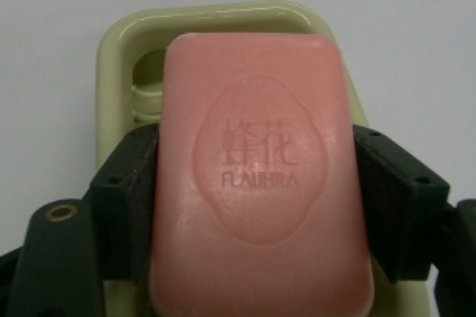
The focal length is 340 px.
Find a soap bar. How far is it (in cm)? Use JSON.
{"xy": [259, 252], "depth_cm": 7.4}
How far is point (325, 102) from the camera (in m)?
0.085
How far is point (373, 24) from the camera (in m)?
0.168
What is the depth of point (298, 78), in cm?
8.7
